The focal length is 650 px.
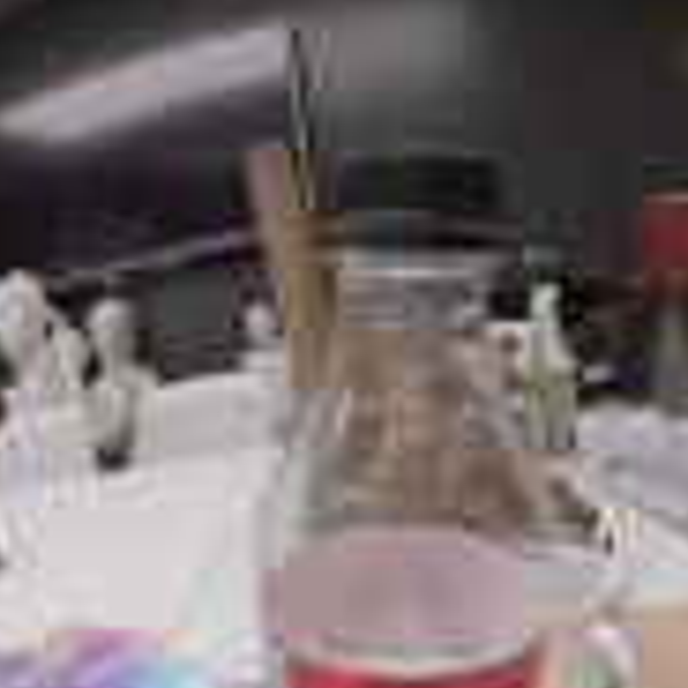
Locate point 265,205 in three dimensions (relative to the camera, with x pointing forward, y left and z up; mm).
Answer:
(523, 64, 115)

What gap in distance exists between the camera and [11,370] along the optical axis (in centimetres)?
257.4

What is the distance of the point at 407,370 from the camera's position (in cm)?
8.6

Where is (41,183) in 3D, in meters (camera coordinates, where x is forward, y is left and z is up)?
(2.385, 1.212, 0.711)

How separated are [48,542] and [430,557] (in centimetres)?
88.6

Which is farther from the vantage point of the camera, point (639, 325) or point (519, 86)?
point (519, 86)

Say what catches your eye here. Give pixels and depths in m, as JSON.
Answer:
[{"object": "white table", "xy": [130, 557], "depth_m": 0.713}, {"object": "bottle", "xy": [415, 609], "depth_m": 0.079}]

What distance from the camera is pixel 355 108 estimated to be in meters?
2.368

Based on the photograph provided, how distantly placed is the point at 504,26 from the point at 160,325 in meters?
1.764

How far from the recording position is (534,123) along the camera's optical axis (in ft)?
7.602

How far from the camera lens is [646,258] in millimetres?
2147

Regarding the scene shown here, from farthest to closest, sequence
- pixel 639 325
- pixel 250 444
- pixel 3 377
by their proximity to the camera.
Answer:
pixel 3 377 > pixel 639 325 > pixel 250 444

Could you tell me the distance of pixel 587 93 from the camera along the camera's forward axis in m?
2.285

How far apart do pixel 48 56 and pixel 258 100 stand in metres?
1.040

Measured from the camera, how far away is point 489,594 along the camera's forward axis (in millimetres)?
79

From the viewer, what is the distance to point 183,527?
0.790 meters

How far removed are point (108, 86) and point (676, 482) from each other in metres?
2.452

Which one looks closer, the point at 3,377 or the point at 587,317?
the point at 587,317
